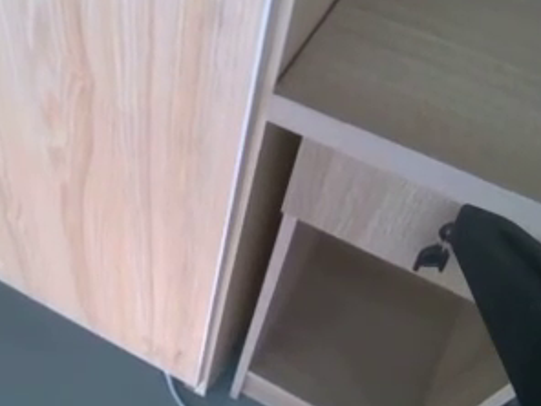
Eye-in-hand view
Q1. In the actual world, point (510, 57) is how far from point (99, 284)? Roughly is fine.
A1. 541mm

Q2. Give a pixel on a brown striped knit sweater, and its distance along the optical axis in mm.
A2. Brown striped knit sweater not visible

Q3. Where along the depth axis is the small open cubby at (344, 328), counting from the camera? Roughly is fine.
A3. 990mm

